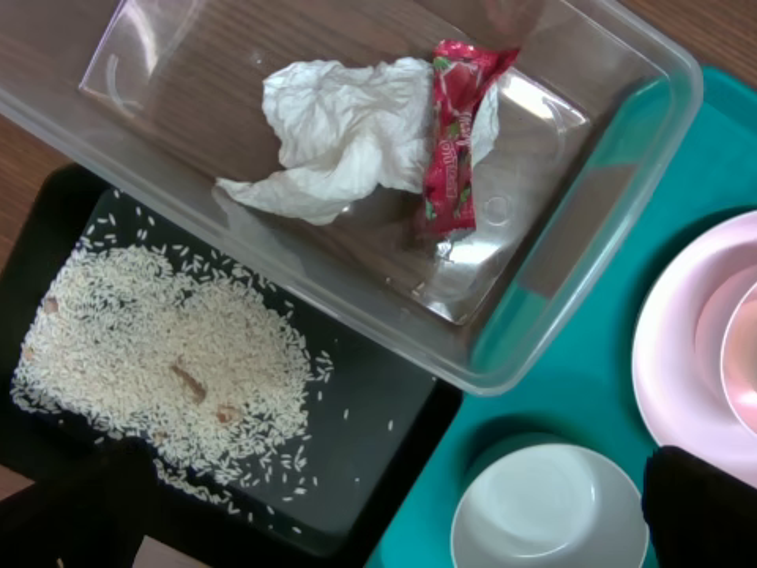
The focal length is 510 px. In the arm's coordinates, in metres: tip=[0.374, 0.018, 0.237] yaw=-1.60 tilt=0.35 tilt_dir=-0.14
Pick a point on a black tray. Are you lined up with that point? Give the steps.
Black tray: pixel (380, 387)
Spot straight below the gripper: (387, 321)
Error right in the picture ≈ -0.003 m
Error up in the picture ≈ -0.059 m
Picture right, in the arm's axes = (cos(yaw), sin(yaw)) = (cos(-1.60), sin(-1.60)) = (-0.029, -1.000)
Picture up, in the arm's axes = (-sin(yaw), cos(yaw)) = (1.000, -0.029)
Move = error right * picture right + error up * picture up = -0.003 * (-0.029, -1.000) + (-0.059) * (1.000, -0.029) = (-0.059, 0.005) m
Target = tip + move = (0.374, 0.018) + (-0.059, 0.005) = (0.315, 0.023) m
Distance to move = sqrt((-0.059)^2 + 0.005^2) = 0.059 m
Lined up (within 0.02 m)? 0.059 >= 0.02, so no
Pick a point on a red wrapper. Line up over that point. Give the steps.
Red wrapper: pixel (469, 65)
Spot straight below the gripper: (387, 321)
Error right in the picture ≈ 0.046 m
Error up in the picture ≈ 0.139 m
Picture right, in the arm's axes = (cos(yaw), sin(yaw)) = (cos(-1.60), sin(-1.60)) = (-0.029, -1.000)
Picture up, in the arm's axes = (-sin(yaw), cos(yaw)) = (1.000, -0.029)
Move = error right * picture right + error up * picture up = 0.046 * (-0.029, -1.000) + 0.139 * (1.000, -0.029) = (0.138, -0.050) m
Target = tip + move = (0.374, 0.018) + (0.138, -0.050) = (0.512, -0.032) m
Distance to move = sqrt(0.138^2 + (-0.050)^2) = 0.147 m
Lined up to begin with (within 0.02 m)? 0.147 >= 0.02, so no
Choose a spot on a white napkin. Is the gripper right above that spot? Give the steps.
White napkin: pixel (349, 115)
Spot straight below the gripper: (387, 321)
Error right in the picture ≈ -0.022 m
Error up in the picture ≈ 0.107 m
Picture right, in the arm's axes = (cos(yaw), sin(yaw)) = (cos(-1.60), sin(-1.60)) = (-0.029, -1.000)
Picture up, in the arm's axes = (-sin(yaw), cos(yaw)) = (1.000, -0.029)
Move = error right * picture right + error up * picture up = -0.022 * (-0.029, -1.000) + 0.107 * (1.000, -0.029) = (0.108, 0.019) m
Target = tip + move = (0.374, 0.018) + (0.108, 0.019) = (0.482, 0.037) m
Distance to move = sqrt(0.108^2 + 0.019^2) = 0.110 m
Lined up (within 0.02 m)? 0.110 >= 0.02, so no
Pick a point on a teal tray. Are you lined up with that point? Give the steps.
Teal tray: pixel (756, 160)
Spot straight below the gripper: (387, 321)
Error right in the picture ≈ 0.237 m
Error up in the picture ≈ 0.093 m
Picture right, in the arm's axes = (cos(yaw), sin(yaw)) = (cos(-1.60), sin(-1.60)) = (-0.029, -1.000)
Picture up, in the arm's axes = (-sin(yaw), cos(yaw)) = (1.000, -0.029)
Move = error right * picture right + error up * picture up = 0.237 * (-0.029, -1.000) + 0.093 * (1.000, -0.029) = (0.086, -0.240) m
Target = tip + move = (0.374, 0.018) + (0.086, -0.240) = (0.460, -0.222) m
Distance to move = sqrt(0.086^2 + (-0.240)^2) = 0.255 m
Lined up (within 0.02 m)? 0.255 >= 0.02, so no
